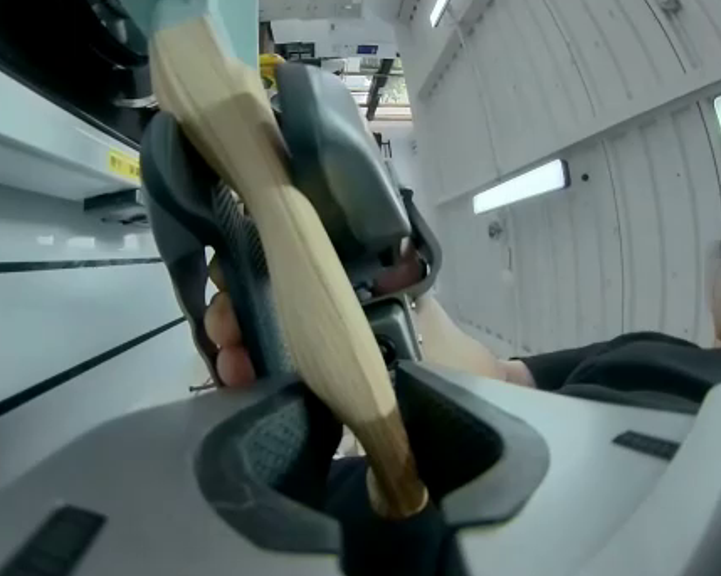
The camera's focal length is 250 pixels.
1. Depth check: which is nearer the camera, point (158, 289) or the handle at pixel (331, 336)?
the handle at pixel (331, 336)
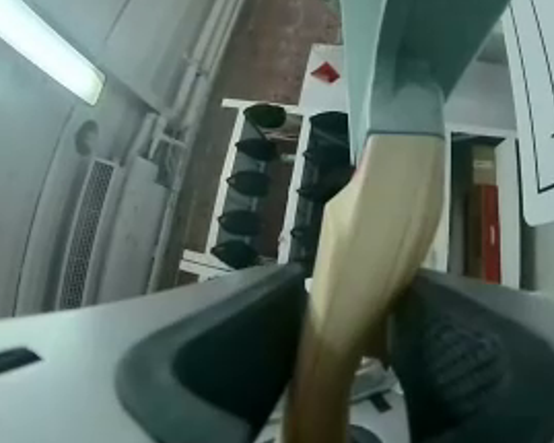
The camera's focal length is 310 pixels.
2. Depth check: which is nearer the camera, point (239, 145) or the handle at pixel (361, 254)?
the handle at pixel (361, 254)
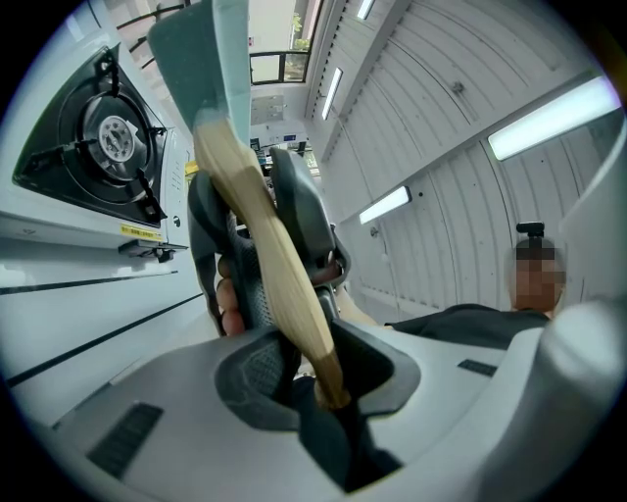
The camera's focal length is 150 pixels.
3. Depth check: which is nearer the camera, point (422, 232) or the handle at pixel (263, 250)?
the handle at pixel (263, 250)
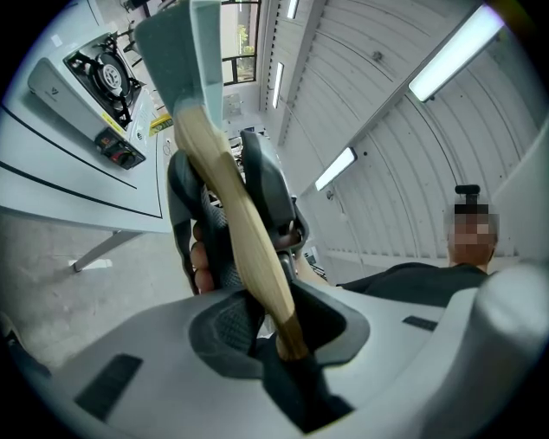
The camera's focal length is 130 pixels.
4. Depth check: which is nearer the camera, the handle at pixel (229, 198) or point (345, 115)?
the handle at pixel (229, 198)
